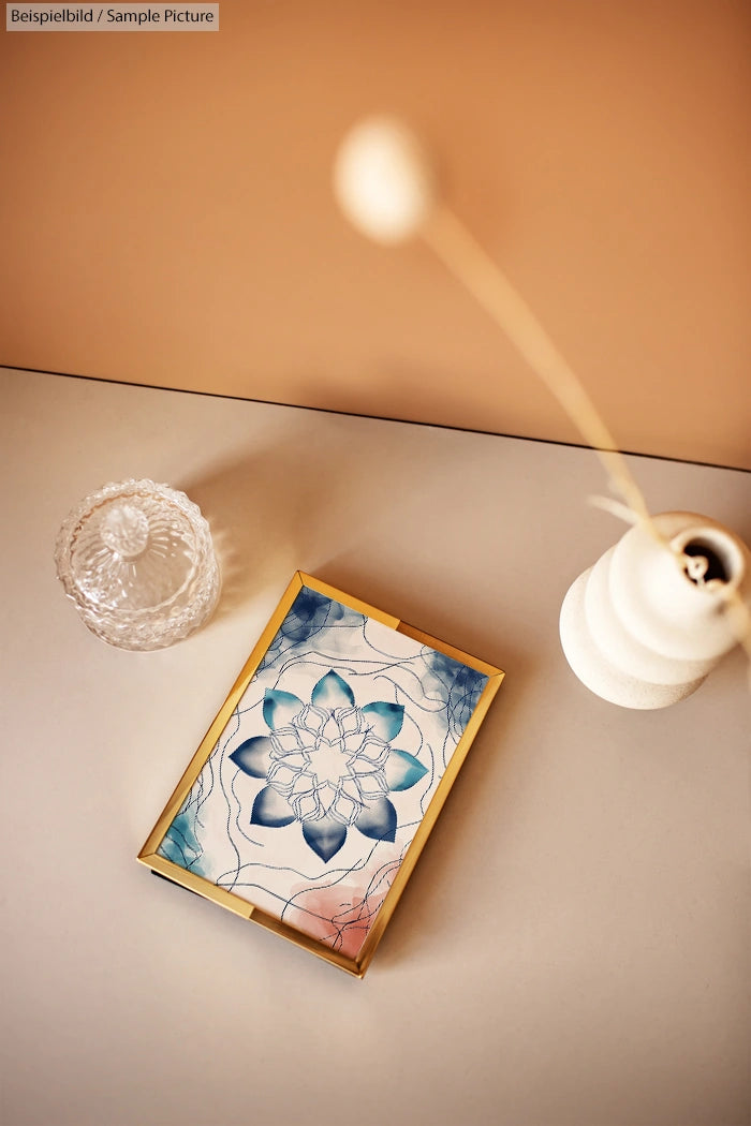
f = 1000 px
Would you say pixel (381, 91) sits under 0.85 m away from the camera?
A: No
B: Yes
-> B
How much is the distance from the framed artwork at (324, 773) to the crystal glass jar at (138, 564)?
A: 0.259 m
B: 0.050 m
C: 0.150 m
D: 0.087 m
-> C
Pixel (456, 622) further away than pixel (137, 124)?
A: Yes
B: No
-> A
Depth to the framed artwork at (324, 773), please.
A: 0.510 m
B: 2.058 m
C: 4.136 m
D: 1.024 m
-> A
Where along the depth axis is the crystal glass jar, counting from the camera?
A: 0.330 m
B: 0.539 m
-> B
How far does the camera sit from pixel (124, 198)?
A: 0.501 m
B: 0.128 m
C: 0.253 m
D: 0.065 m
-> A
Length of the straight line joining pixel (381, 91) and pixel (137, 124)?
A: 0.064 m
B: 0.409 m
C: 0.220 m
D: 0.118 m
-> D
